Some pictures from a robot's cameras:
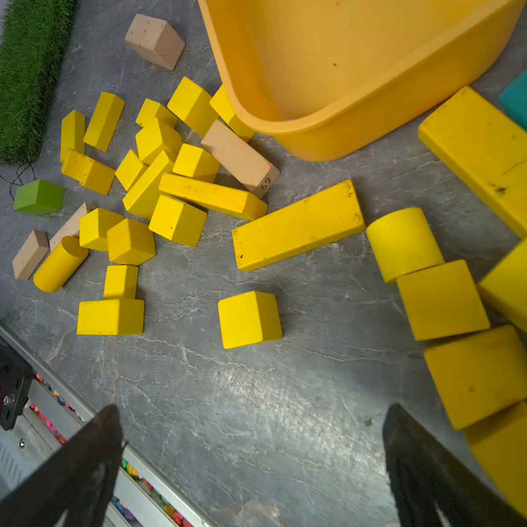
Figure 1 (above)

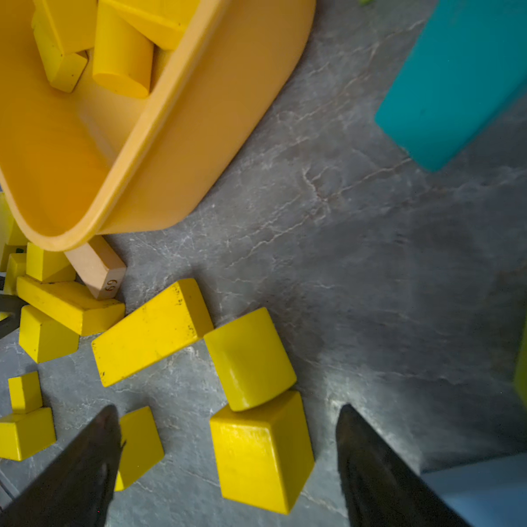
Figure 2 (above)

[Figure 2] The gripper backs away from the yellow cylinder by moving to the right.
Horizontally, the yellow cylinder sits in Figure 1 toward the right.
